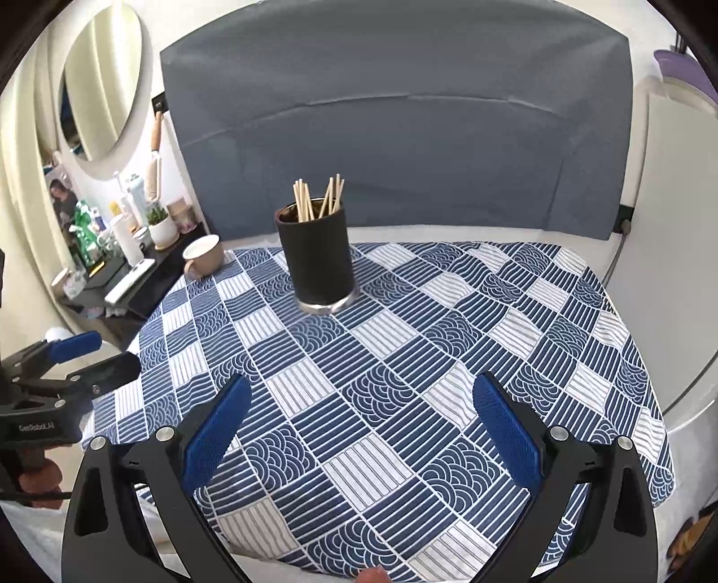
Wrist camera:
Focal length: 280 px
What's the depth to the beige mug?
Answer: approx. 55.2 cm
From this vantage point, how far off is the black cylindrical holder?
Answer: approx. 39.7 cm
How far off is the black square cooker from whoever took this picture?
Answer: not visible
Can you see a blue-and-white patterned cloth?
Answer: yep
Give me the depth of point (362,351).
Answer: approx. 39.1 cm
